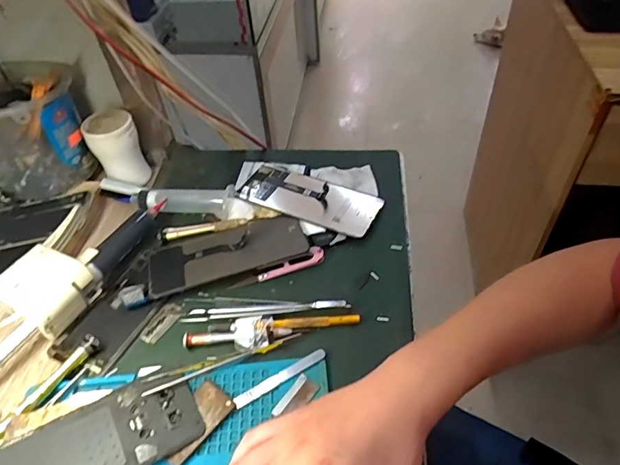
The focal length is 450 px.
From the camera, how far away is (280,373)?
382mm

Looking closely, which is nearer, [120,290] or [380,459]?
[380,459]

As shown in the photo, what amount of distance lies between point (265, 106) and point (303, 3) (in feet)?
3.47

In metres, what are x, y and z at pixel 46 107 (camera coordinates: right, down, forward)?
(-0.276, -0.131, 0.490)

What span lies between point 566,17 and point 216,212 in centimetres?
67.8

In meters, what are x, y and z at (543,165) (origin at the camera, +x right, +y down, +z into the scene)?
(0.603, -0.174, 1.138)

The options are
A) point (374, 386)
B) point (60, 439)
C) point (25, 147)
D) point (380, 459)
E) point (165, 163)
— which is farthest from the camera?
point (165, 163)

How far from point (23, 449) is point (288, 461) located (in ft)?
0.69

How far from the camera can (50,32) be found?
1.706 ft

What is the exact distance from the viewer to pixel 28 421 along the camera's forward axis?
358 millimetres

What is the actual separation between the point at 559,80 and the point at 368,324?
0.76 metres

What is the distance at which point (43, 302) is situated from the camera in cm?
40.3

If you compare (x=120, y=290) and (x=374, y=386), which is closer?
(x=374, y=386)

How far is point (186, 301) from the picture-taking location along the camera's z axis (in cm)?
44.3

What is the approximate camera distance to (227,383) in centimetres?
38.1

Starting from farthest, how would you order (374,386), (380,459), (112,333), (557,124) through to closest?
(557,124) → (112,333) → (374,386) → (380,459)

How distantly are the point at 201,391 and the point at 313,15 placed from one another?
2207mm

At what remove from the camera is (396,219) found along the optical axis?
49.8cm

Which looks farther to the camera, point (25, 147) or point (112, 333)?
point (25, 147)

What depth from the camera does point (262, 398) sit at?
1.213 feet

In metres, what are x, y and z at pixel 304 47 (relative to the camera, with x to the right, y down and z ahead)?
(-0.029, -0.953, 2.333)

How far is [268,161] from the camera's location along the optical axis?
0.57 m

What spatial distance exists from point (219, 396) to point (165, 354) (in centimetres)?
6.9
